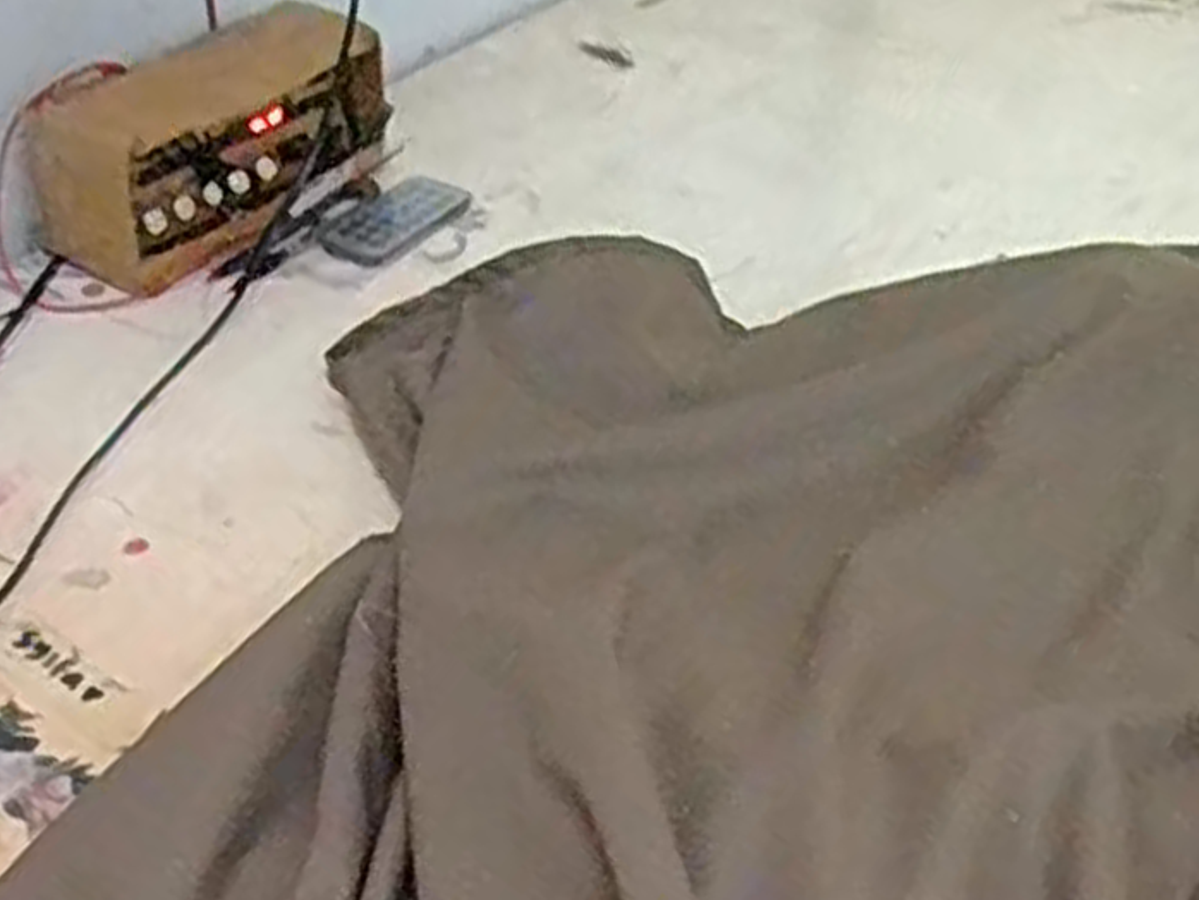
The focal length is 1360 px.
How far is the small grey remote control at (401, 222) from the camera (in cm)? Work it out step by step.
Edge pixels: (329, 255), (463, 189)
Actual size across the view ≈ 7.8 cm
Apparent size = √((463 - 329)² + (255 - 189)²) = 149 px
Depth = focal length · actual size / apparent size = 1360 · 7.8 / 149 = 71.2 cm
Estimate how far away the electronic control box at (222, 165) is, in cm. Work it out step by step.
Edge pixels: (35, 212), (383, 81)
Actual size across the view ≈ 18.9 cm
Apparent size = √((383 - 35)² + (212 - 81)²) = 372 px
Depth = focal length · actual size / apparent size = 1360 · 18.9 / 372 = 69.1 cm
